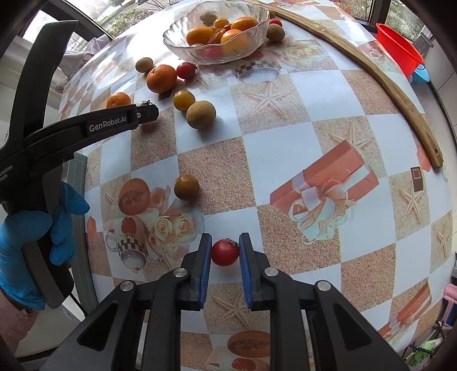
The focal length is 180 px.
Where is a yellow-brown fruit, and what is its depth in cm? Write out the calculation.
Pixel: (187, 187)
Edge pixels: (184, 200), (191, 174)
Size in the image = √((191 − 184)² + (200 − 174)²) = 27 px
True size ≈ 2.3 cm
Distance = focal length × true size ÷ size in the image = 180 × 2.3 ÷ 27 = 15.3 cm
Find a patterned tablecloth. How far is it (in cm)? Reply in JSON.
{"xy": [286, 114], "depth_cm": 14.0}
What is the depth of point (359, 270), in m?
0.11
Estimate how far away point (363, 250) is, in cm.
11.0
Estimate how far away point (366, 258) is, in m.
0.11
